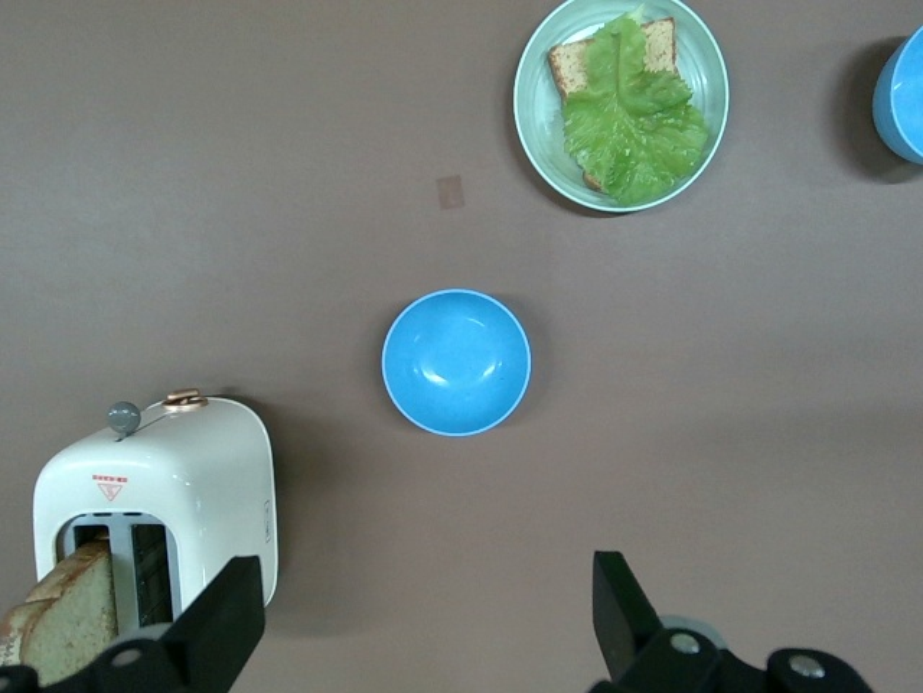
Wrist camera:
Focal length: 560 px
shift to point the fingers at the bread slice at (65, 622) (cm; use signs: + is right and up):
[-26.5, -14.2]
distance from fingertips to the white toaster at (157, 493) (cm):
32.9
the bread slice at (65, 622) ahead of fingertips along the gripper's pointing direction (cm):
20.4
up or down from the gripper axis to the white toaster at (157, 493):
down
